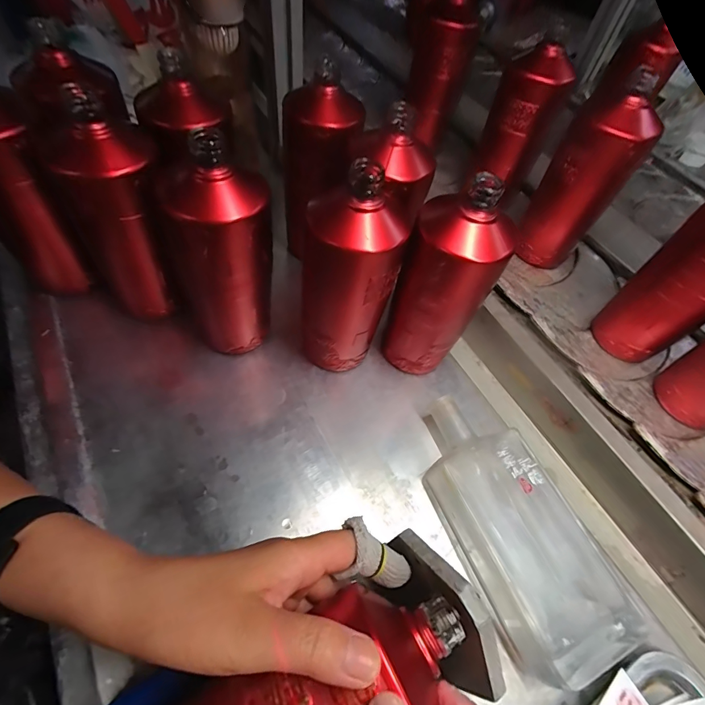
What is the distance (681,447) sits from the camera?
1.283 feet

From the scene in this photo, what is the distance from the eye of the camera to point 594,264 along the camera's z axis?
0.54 meters

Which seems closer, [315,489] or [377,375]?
[315,489]

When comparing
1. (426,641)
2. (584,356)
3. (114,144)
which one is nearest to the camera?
(426,641)

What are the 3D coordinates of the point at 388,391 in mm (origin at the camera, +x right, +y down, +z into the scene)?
(39, 42, 416)

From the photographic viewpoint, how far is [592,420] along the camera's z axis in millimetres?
387

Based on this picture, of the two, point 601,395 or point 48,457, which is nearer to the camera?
point 48,457

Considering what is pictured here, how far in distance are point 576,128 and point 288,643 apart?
1.673 ft

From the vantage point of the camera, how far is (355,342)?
372mm

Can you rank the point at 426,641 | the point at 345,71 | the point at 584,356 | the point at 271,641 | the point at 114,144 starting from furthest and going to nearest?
the point at 345,71 → the point at 584,356 → the point at 114,144 → the point at 426,641 → the point at 271,641

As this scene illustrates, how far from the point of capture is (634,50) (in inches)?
22.28

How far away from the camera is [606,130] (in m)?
0.39

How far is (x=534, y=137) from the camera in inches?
19.25

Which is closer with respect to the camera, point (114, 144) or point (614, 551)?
point (114, 144)

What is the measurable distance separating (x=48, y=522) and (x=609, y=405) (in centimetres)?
48.1

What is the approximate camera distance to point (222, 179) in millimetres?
269

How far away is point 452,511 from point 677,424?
274mm

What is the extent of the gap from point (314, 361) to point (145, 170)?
0.720 feet

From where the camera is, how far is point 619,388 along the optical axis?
16.57 inches

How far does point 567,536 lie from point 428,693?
7.20 inches

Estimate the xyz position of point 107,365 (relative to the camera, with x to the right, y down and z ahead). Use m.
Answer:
(-0.249, 0.013, 0.392)

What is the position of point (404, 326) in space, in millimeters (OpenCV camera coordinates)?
(52, -26, 385)

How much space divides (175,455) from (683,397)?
19.71 inches
